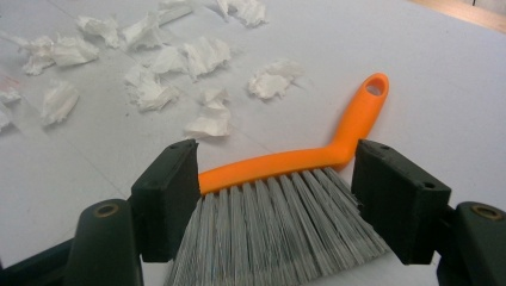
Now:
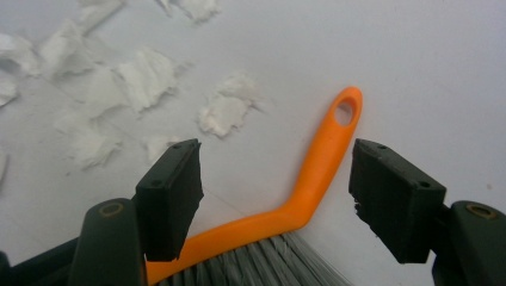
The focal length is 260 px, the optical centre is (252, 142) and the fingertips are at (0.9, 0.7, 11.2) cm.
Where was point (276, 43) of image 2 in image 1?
[313, 45]
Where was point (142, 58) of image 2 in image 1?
[204, 41]
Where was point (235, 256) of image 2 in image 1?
[279, 182]
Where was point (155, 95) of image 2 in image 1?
[213, 64]
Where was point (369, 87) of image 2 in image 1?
[393, 79]
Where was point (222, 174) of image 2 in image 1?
[265, 128]
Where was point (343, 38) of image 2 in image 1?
[368, 47]
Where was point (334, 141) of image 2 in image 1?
[368, 104]
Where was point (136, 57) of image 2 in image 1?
[199, 40]
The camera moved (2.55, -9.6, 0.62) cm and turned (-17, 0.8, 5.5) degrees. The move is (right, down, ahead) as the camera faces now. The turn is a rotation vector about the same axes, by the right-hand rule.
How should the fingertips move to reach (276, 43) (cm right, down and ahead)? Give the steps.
Same point in image 1: (313, 45)
Lens distortion: small
Corrected for the turn = (313, 45) rotated by (17, -0.8, -5.5) degrees = (305, -63)
Disparity in y = -63 − 43 = -106 px
Pixels from centre = -63 − 142 = -205 px
Depth = (focal length × move down − pixels from centre × move ahead) ÷ disparity = (260 × (-9.6) − (-205) × 0.62) ÷ (-106) = (-2496 − (-127.1)) ÷ (-106) = -2368.9 ÷ (-106) = 22.3 cm
Right of the camera = (x − centre x) × depth ÷ focal length = (276 − 252) × 22.3 ÷ 260 = 2.1 cm
Down from the camera = (y − centre y) × depth ÷ focal length = (43 − 142) × 22.3 ÷ 260 = -8.5 cm
Offset = (right, down, depth) − fingertips = (2.1, -8.5, 22.3) − (0.9, 0.7, 11.2) = (1.2, -9.2, 11.1) cm
Would closing now pinch that exact spot? no
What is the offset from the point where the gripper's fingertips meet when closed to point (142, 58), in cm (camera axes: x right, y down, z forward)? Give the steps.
Same point in image 1: (204, 41)
Lens distortion: small
Corrected for the turn = (204, 41) rotated by (17, -0.8, -5.5) degrees = (176, -56)
Disparity in y = -56 − 58 = -114 px
Pixels from centre = -56 − 142 = -198 px
Depth = (focal length × move down − pixels from centre × move ahead) ÷ disparity = (260 × (-9.6) − (-198) × 0.62) ÷ (-114) = (-2496 − (-122.76)) ÷ (-114) = -2373.24 ÷ (-114) = 20.8 cm
Right of the camera = (x − centre x) × depth ÷ focal length = (142 − 252) × 20.8 ÷ 260 = -8.8 cm
Down from the camera = (y − centre y) × depth ÷ focal length = (58 − 142) × 20.8 ÷ 260 = -6.7 cm
Offset = (right, down, depth) − fingertips = (-8.8, -6.7, 20.8) − (0.9, 0.7, 11.2) = (-9.7, -7.4, 9.6) cm
Would closing now pinch that exact spot? no
